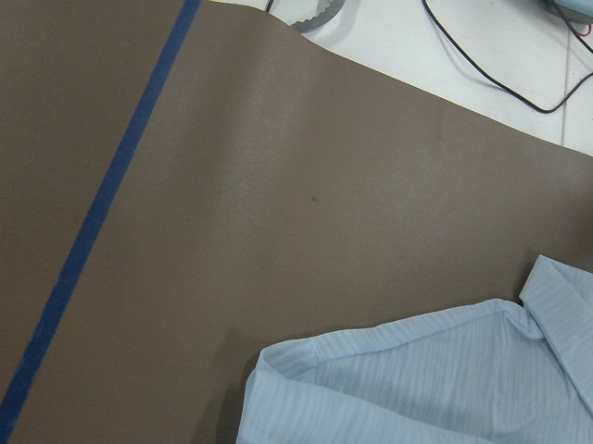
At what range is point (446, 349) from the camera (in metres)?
0.279

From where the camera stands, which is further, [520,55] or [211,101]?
[520,55]

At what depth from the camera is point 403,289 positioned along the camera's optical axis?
0.284 m

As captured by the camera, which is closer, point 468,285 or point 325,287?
point 325,287

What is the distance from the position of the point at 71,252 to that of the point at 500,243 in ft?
0.927

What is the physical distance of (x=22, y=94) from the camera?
0.254m

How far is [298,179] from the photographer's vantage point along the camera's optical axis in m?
0.286

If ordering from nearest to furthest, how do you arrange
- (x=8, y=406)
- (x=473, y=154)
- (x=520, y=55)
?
(x=8, y=406) < (x=473, y=154) < (x=520, y=55)

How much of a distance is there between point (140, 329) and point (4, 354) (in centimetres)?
6.6

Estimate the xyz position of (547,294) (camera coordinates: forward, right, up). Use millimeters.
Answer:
(301, 175, -49)

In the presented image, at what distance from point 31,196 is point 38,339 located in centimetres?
7.9

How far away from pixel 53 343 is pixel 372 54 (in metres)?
0.398

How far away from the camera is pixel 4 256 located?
22.9 cm

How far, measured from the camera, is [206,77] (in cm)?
28.8

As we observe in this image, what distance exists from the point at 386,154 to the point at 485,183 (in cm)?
8.2

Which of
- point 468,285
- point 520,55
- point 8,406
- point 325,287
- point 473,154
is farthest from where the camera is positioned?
point 520,55

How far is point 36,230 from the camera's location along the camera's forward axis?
237 millimetres

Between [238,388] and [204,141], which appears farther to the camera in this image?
[204,141]

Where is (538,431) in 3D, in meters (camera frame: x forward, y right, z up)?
(0.280, 0.158, -0.136)

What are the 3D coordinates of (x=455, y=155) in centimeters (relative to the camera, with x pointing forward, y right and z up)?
(32.3, 11.9, 5.2)

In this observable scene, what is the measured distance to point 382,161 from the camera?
0.306 meters

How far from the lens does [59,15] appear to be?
273 millimetres

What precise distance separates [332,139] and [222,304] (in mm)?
135
